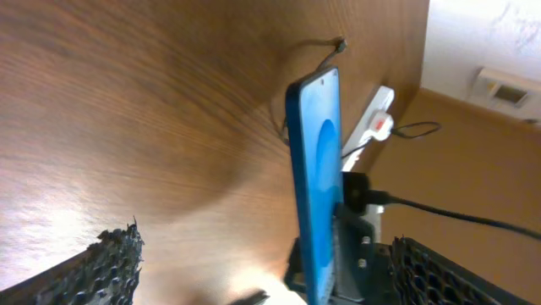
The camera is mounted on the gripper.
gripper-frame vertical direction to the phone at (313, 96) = up
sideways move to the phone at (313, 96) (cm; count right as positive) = 2.3
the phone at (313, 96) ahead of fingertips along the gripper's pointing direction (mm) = 70
